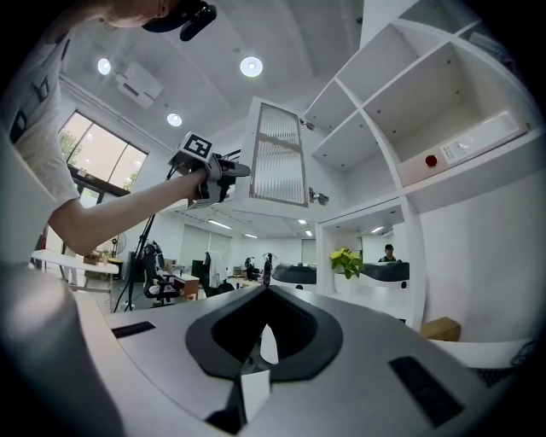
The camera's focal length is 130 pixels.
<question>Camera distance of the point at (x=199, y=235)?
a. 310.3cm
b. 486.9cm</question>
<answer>b.</answer>
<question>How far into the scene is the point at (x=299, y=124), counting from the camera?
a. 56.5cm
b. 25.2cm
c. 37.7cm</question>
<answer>a.</answer>
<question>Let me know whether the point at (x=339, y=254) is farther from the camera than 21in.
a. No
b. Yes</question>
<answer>a.</answer>
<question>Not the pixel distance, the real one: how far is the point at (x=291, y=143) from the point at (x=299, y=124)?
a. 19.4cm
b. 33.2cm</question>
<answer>a.</answer>
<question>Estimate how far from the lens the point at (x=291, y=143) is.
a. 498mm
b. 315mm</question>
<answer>a.</answer>
